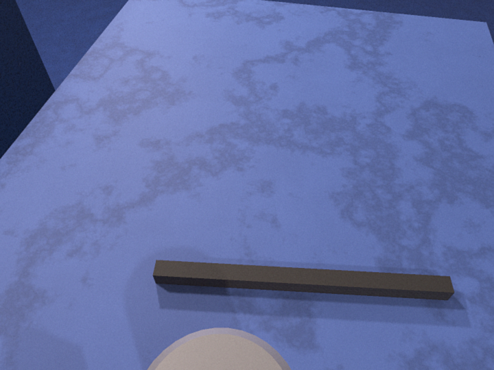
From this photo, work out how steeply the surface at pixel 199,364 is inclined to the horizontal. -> about 0 deg
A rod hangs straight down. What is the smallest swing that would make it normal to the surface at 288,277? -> about 0 deg
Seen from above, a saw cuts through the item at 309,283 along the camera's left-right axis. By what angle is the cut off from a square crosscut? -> about 87 deg
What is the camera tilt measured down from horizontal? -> about 50 deg
